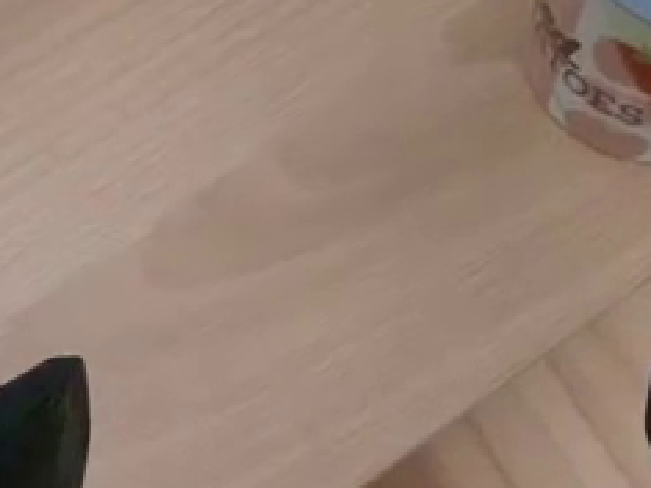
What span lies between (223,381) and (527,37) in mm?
116

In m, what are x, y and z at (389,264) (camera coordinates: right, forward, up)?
(0.015, 0.217, -0.005)

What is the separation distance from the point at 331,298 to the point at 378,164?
36mm

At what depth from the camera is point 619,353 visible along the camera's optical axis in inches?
13.72

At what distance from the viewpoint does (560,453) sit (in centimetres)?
33.9

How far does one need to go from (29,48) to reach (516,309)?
145 mm

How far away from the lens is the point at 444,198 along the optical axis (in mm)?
221

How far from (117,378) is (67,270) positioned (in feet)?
0.100

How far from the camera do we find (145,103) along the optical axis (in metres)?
0.233

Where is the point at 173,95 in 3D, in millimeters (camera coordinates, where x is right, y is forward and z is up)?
(-40, 233, 39)

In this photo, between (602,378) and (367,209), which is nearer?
(367,209)

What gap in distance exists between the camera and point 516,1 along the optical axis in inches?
9.26

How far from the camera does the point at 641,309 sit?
35.3cm

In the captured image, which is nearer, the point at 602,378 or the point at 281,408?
the point at 281,408

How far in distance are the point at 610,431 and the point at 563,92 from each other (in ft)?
0.574

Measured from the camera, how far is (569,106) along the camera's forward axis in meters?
0.211

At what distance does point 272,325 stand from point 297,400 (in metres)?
0.019

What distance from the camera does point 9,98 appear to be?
0.236 metres

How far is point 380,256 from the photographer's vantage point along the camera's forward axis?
218mm

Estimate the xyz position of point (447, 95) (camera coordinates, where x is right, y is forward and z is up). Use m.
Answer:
(0.031, 0.229, 0.037)
